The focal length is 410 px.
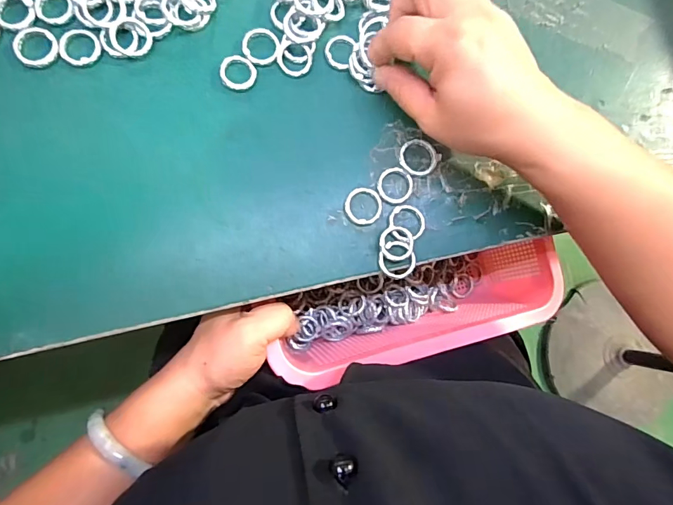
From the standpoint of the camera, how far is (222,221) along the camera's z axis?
0.871 ft

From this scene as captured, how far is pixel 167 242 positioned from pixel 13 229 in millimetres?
86

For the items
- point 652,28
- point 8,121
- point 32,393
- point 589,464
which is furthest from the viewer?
point 32,393

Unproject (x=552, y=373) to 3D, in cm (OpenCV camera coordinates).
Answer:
(53.7, 30.1, 102.6)

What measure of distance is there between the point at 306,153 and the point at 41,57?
0.567 feet

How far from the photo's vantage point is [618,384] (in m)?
1.00

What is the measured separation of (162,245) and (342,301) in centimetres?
15.5

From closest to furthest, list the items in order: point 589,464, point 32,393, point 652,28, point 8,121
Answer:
point 589,464 → point 8,121 → point 652,28 → point 32,393

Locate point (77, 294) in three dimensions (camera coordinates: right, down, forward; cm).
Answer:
(-15.3, 2.5, 24.7)

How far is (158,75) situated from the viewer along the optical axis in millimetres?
267

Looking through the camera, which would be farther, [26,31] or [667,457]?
[26,31]

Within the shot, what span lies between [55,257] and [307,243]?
5.89 inches

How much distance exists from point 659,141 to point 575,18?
11.1cm

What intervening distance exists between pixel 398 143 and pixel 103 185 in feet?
0.63

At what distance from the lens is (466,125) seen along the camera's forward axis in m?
0.22

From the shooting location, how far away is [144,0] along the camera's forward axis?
10.48 inches

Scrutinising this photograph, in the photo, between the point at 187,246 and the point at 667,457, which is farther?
the point at 187,246

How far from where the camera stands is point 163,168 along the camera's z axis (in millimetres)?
263

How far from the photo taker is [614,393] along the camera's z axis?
3.287ft

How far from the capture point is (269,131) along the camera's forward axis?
272 millimetres

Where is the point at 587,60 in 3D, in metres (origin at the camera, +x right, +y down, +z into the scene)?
(0.188, -0.144, 0.309)

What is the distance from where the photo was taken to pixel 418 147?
28.6 centimetres
